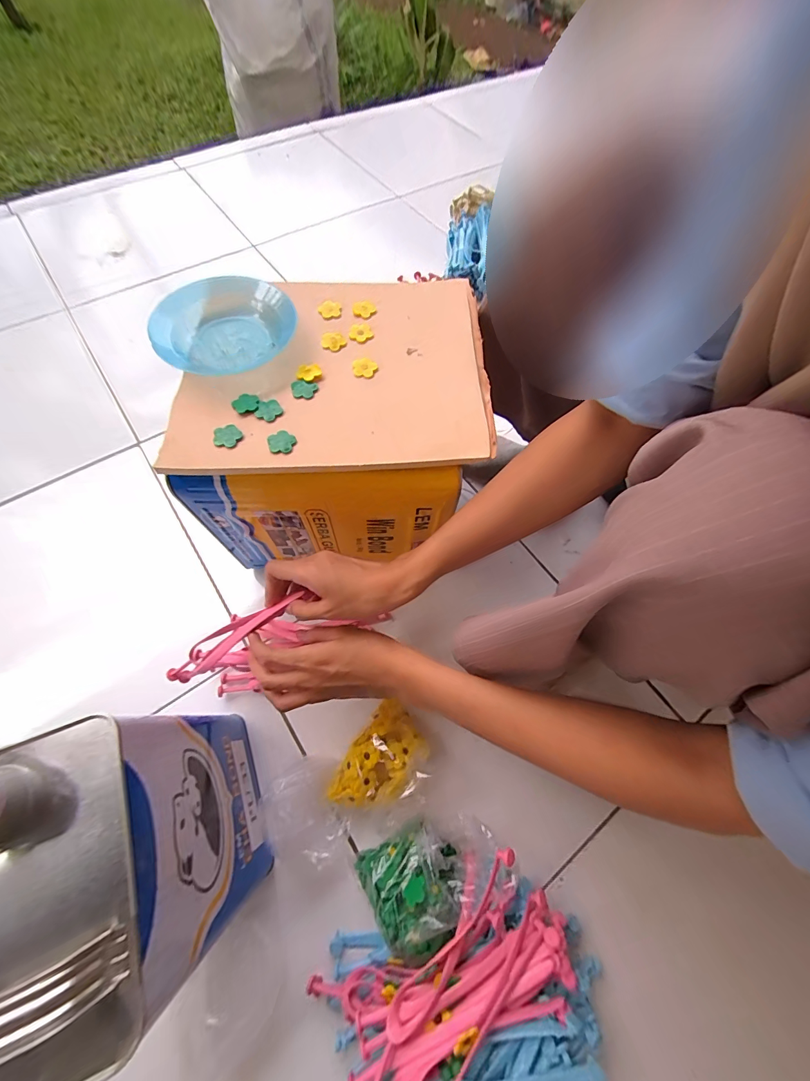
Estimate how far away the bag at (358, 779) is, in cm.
40.8
